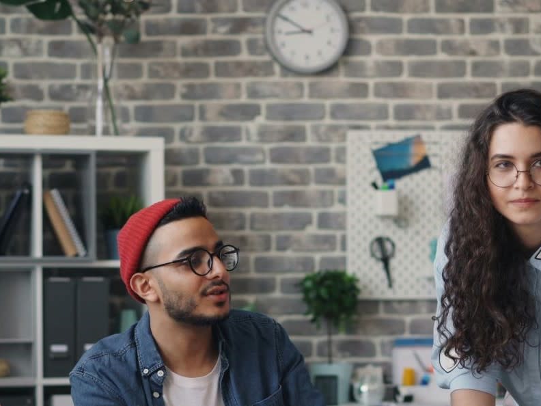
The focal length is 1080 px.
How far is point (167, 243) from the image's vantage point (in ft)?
7.23

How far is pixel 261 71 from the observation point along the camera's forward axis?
4336 mm

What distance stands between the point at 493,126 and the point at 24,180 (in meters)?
2.26

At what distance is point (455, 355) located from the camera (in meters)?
2.24

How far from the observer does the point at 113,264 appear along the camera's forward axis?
12.9 feet

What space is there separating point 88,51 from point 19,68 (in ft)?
0.92

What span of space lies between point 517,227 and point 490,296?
0.17m

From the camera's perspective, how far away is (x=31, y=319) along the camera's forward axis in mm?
3967

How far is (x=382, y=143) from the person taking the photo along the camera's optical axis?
14.3 feet

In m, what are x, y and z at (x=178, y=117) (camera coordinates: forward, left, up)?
(4.30, 0.37, 0.34)

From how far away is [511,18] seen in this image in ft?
14.5

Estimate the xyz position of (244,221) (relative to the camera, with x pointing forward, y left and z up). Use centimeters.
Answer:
(434, 10, -8)

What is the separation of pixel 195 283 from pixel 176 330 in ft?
0.37

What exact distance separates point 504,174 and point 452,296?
293 millimetres

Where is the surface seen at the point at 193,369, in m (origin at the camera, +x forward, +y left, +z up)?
(2.21, 0.16, -0.34)

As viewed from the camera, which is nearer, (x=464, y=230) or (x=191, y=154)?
(x=464, y=230)

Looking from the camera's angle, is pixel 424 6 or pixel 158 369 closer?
pixel 158 369

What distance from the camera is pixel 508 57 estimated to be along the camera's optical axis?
4400 mm

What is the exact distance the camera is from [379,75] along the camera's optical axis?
4370 millimetres

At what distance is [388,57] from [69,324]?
1660mm

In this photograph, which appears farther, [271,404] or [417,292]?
[417,292]
